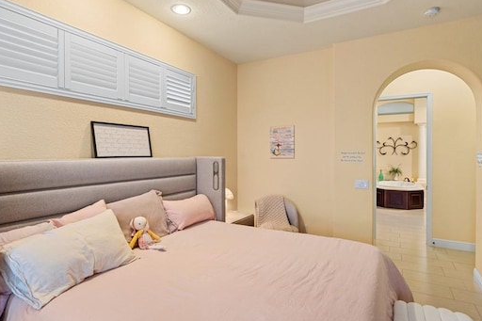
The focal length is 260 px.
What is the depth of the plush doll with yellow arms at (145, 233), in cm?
200.7
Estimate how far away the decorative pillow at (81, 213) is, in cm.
180.3
